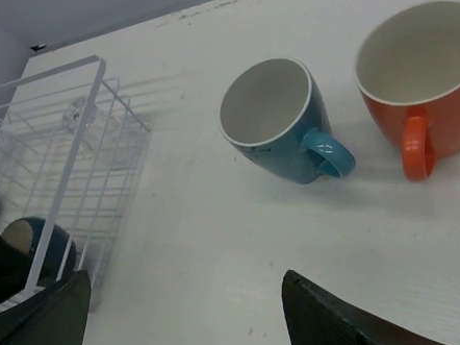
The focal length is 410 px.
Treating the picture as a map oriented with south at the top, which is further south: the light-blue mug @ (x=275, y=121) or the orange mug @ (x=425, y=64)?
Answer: the orange mug
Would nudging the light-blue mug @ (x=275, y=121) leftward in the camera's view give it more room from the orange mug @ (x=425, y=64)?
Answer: yes
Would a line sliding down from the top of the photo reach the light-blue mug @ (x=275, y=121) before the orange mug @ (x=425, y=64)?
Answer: no
